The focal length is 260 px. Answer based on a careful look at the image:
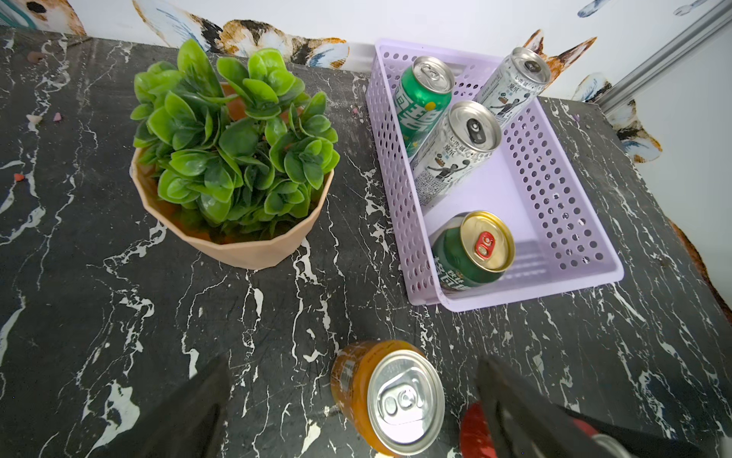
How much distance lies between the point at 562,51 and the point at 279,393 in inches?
27.54

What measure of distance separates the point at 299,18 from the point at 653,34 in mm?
662

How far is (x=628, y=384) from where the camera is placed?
0.341 meters

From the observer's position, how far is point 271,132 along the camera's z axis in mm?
172

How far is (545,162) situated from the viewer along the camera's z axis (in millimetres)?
381

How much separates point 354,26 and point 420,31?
0.109m

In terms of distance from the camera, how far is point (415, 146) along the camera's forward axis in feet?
1.178

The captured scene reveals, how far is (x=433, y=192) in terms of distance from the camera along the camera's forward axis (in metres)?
0.279

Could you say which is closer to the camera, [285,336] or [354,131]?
[285,336]

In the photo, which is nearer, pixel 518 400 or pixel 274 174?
pixel 518 400

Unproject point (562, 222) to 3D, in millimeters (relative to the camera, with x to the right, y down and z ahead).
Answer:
(288, -1, 359)

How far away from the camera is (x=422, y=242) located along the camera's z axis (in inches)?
10.42

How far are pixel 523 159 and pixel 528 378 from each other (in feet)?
0.980

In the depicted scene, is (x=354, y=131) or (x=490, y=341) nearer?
(x=490, y=341)

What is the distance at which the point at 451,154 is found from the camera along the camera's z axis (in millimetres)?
235

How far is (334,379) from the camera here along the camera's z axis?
9.43 inches

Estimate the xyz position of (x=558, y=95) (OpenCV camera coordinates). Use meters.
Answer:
(0.460, -0.274, 0.584)

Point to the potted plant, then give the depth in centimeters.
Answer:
(237, 158), 16.0 centimeters
